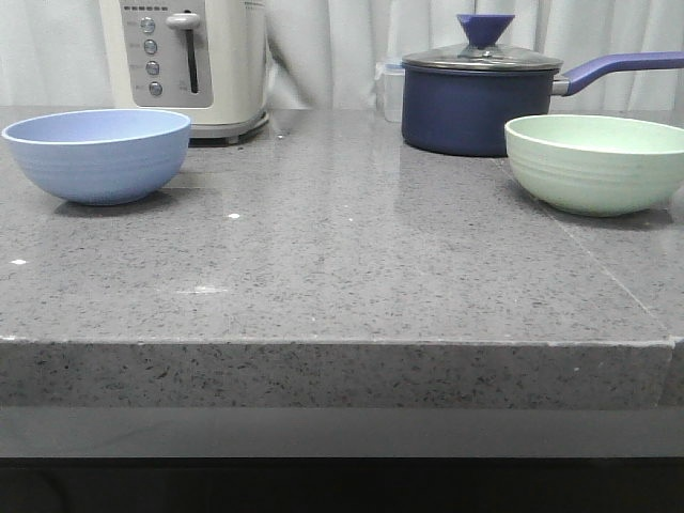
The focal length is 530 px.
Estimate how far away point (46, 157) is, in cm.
35.6
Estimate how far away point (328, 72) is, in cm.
84.4
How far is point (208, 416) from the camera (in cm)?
28.5
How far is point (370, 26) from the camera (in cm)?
83.1
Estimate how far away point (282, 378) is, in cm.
25.2
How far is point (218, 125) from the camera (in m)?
0.571
